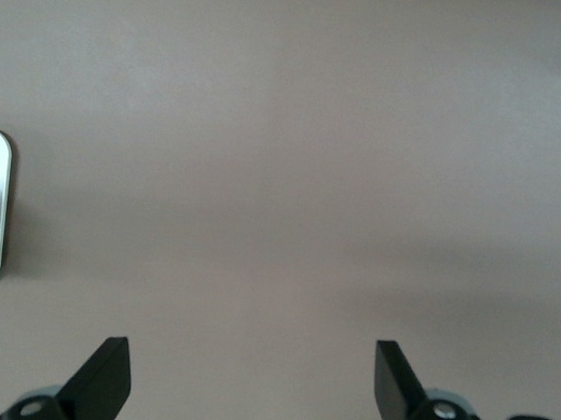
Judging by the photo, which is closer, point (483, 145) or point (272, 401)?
point (483, 145)

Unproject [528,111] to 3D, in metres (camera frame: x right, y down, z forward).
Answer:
(0.314, -0.125, 0.520)

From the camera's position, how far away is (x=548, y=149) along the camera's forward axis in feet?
1.73

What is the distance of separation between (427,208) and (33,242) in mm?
537

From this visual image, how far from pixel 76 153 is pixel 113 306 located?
0.712 ft

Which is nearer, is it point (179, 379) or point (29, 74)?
point (29, 74)

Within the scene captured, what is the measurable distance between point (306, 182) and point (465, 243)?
0.744 ft

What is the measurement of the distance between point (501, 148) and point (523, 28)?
0.487 ft

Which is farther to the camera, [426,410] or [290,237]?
[290,237]

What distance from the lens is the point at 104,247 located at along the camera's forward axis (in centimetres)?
57.4

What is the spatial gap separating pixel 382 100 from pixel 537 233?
0.891 feet

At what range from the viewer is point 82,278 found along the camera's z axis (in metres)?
0.58

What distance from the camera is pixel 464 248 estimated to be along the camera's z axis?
21.79 inches

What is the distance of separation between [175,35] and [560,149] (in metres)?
0.51

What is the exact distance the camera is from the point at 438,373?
0.58 meters

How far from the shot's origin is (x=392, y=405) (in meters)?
0.13

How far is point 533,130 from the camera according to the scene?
524mm

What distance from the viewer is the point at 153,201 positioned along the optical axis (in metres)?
0.56

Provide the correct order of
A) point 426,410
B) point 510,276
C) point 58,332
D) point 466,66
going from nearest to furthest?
point 426,410, point 466,66, point 510,276, point 58,332

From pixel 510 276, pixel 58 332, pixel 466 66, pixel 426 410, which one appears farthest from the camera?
pixel 58 332

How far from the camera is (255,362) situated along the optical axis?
1.949ft

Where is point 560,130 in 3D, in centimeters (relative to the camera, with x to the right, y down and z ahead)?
(35.8, -10.1, 52.2)

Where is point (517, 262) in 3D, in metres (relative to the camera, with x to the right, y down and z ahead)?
(0.317, 0.070, 0.554)
